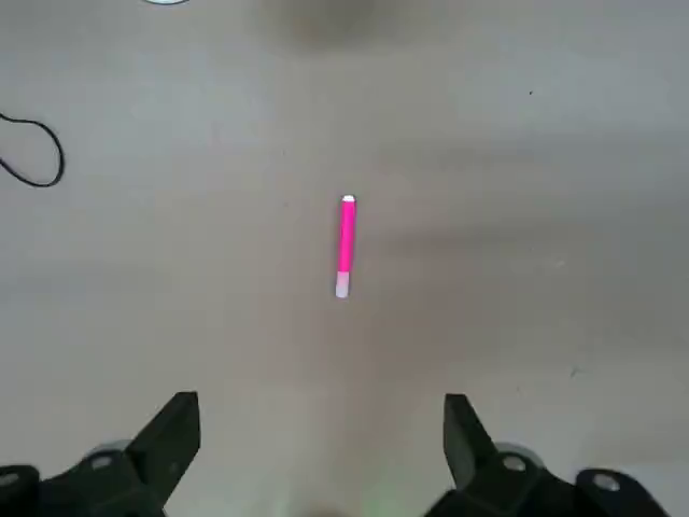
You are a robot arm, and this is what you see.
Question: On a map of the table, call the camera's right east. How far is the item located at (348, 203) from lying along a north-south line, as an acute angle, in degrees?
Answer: 8 deg

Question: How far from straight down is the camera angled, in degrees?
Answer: 17 deg

